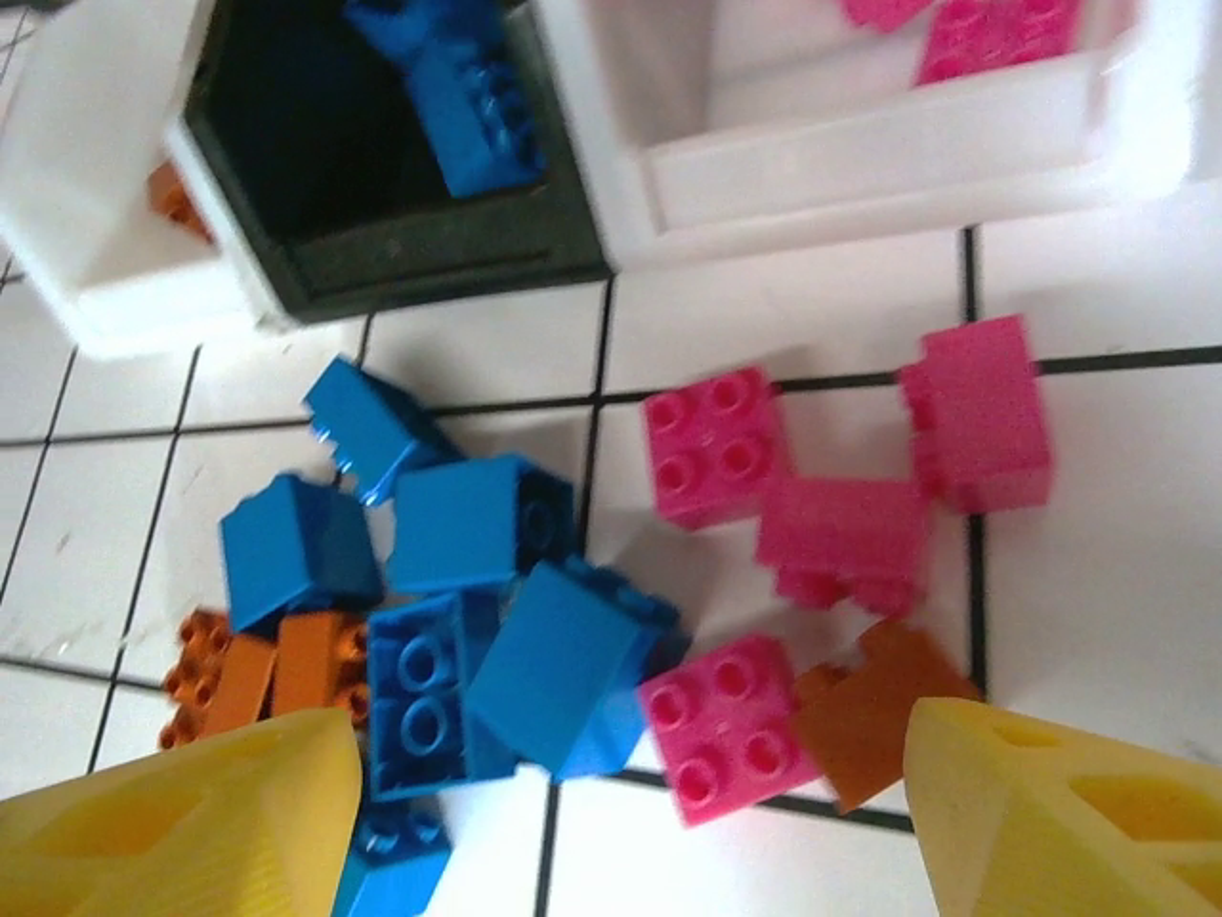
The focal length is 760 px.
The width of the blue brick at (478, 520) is 3.2cm.
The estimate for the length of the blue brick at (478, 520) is 4.7cm.
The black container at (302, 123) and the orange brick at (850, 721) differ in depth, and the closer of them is the orange brick.
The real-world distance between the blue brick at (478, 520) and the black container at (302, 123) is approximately 15.1cm.
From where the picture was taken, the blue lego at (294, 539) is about 21.8cm away.
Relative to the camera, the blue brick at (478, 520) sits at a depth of 18.9cm.
